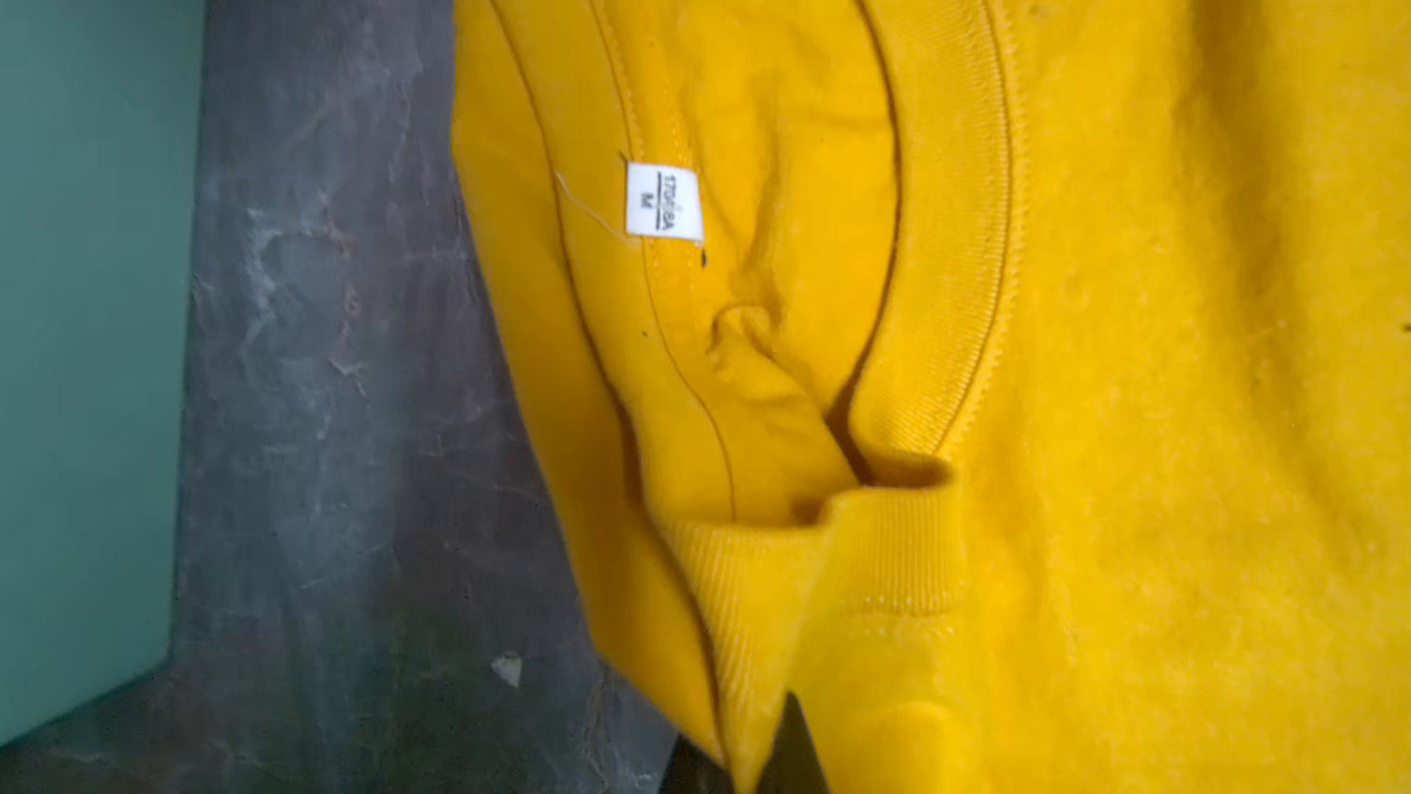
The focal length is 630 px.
<question>Depth of the yellow shirt seen at (1108, 436) from the viewer?</question>
<answer>11.6 centimeters.</answer>
<question>Estimate the white paper label seen at (664, 214)'s real width, not how big it looks in the image.</question>
<answer>1.5 centimeters.</answer>
<question>How far does the white paper label seen at (664, 214) lie from the point of view of this shot?</question>
<answer>12.6 centimeters.</answer>
